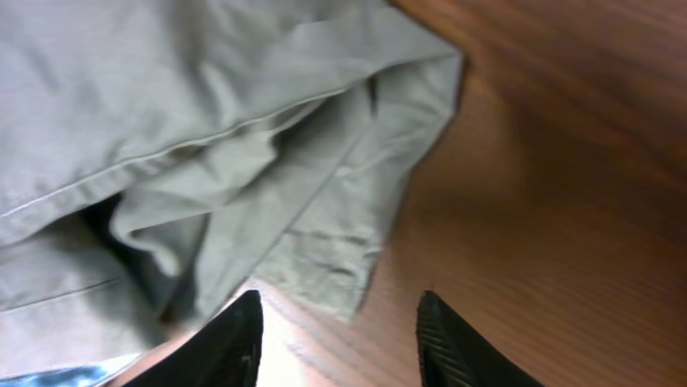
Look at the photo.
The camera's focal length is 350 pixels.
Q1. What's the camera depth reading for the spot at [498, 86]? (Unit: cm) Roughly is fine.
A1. about 20cm

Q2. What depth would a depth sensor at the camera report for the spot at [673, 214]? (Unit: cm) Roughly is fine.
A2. about 18cm

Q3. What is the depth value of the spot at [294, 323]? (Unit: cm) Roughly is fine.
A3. about 19cm

